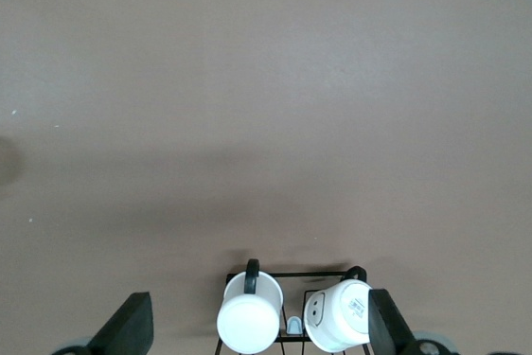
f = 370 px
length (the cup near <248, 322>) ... 4.5 inches
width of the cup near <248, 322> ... 3.2 inches
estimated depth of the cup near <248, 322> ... 19.5 inches
